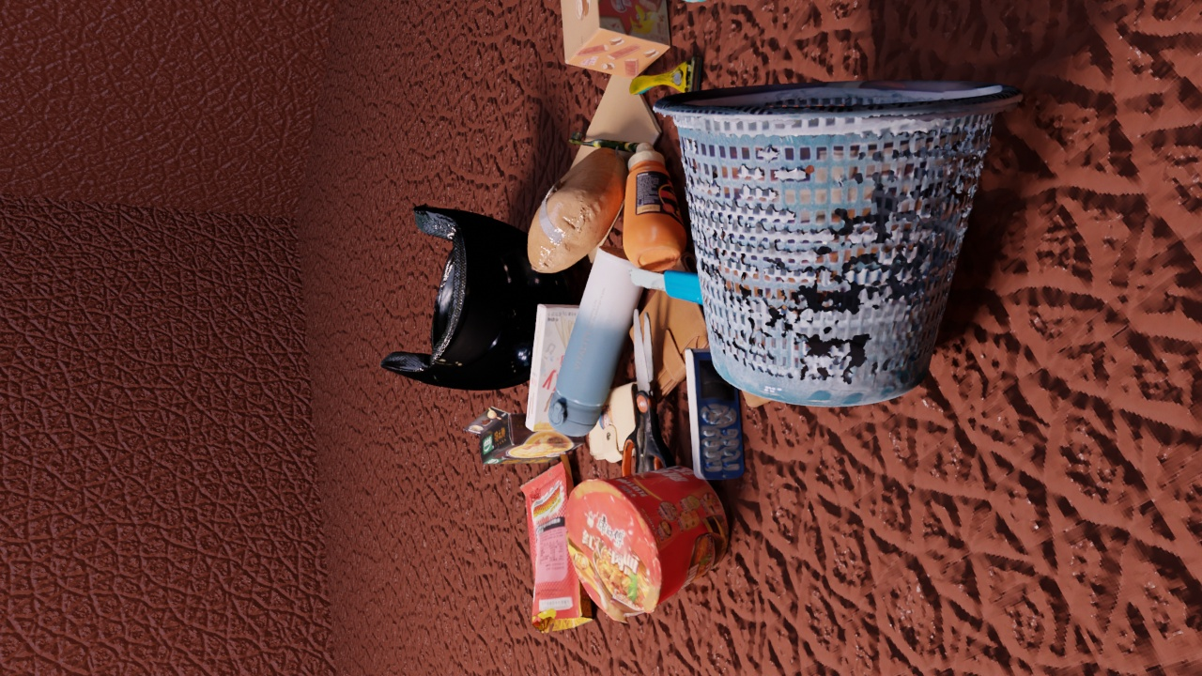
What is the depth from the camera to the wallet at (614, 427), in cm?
101.6
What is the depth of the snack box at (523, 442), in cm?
112.9
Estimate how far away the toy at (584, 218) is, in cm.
100.2
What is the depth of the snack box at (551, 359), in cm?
106.4
